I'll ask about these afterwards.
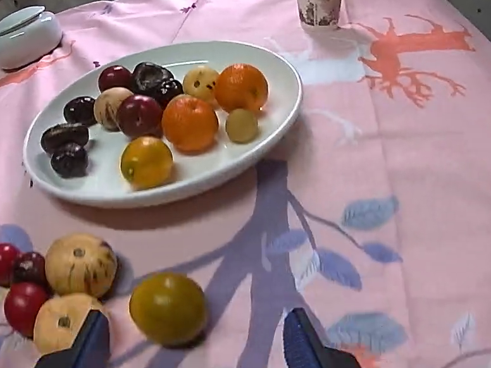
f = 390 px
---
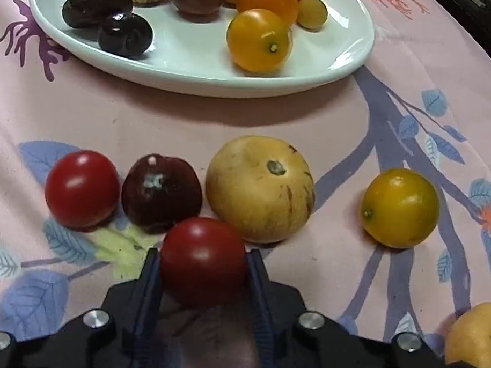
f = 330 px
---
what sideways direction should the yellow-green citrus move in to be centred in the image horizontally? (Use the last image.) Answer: left
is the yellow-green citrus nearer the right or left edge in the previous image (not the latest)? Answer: left
